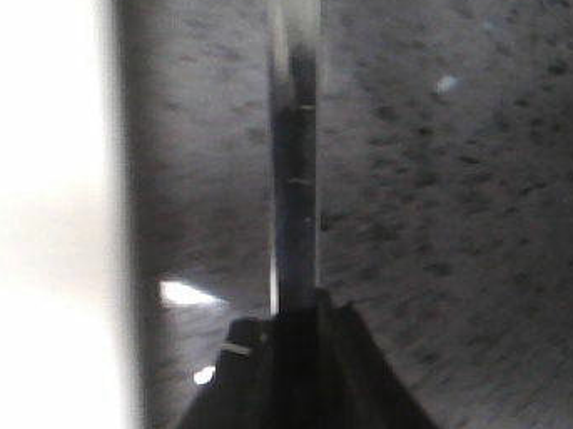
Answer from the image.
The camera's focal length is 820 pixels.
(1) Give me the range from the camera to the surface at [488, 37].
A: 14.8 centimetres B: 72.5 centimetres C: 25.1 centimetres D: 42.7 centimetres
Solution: A
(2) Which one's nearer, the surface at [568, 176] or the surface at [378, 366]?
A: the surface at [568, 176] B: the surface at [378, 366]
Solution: B
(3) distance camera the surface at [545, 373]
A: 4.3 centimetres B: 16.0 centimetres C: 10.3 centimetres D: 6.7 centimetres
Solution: B
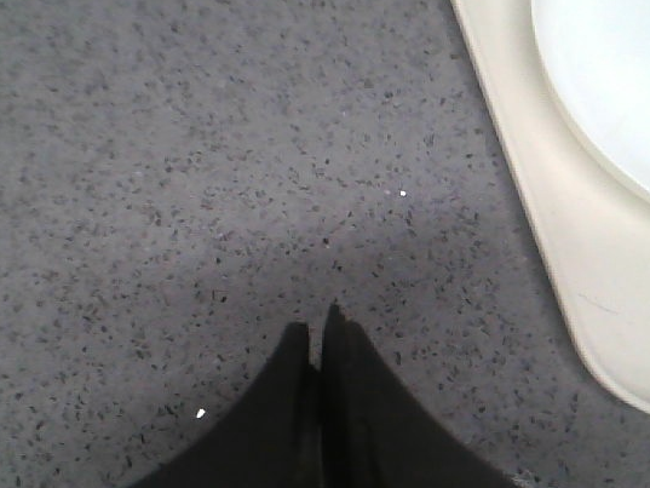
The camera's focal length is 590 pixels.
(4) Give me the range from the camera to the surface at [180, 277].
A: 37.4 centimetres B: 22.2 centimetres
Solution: B
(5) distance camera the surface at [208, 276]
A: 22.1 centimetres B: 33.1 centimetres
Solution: A
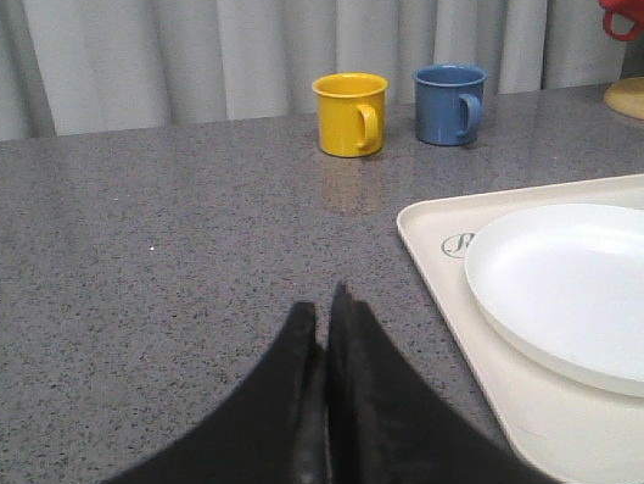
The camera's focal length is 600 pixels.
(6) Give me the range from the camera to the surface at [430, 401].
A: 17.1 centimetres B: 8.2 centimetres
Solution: B
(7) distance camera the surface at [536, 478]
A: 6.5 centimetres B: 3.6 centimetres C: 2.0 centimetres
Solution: A
